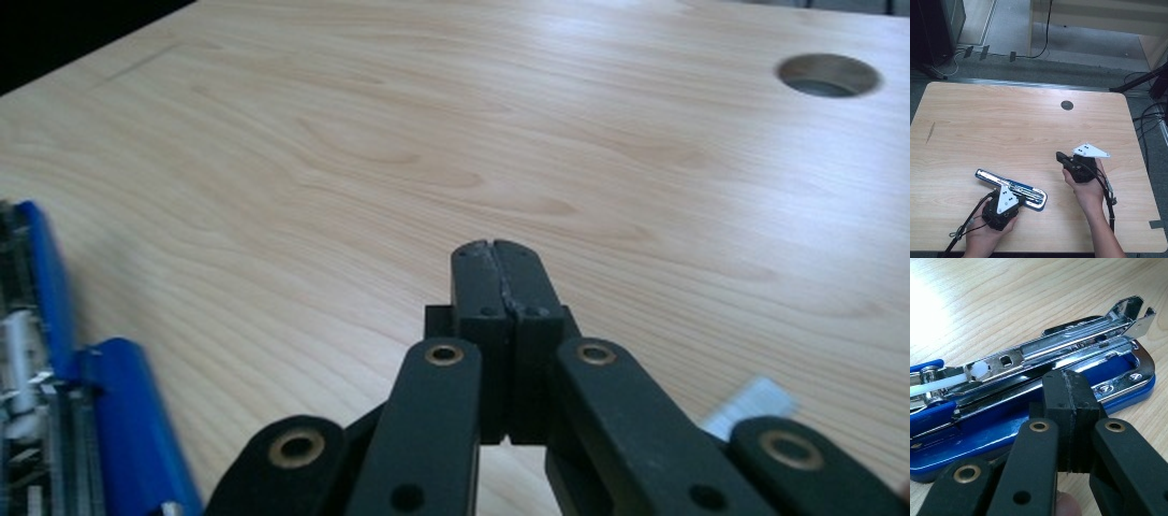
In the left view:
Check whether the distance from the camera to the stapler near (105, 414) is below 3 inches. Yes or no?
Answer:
no
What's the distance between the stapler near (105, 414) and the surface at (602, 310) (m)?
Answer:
Measured point to point, the stapler near (105, 414) and the surface at (602, 310) are 0.18 metres apart.
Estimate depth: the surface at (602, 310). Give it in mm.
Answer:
The distance between the lens and the surface at (602, 310) is 182 millimetres.
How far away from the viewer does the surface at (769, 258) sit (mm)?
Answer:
The camera is separated from the surface at (769, 258) by 187 millimetres.
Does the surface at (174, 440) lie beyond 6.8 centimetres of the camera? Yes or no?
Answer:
yes
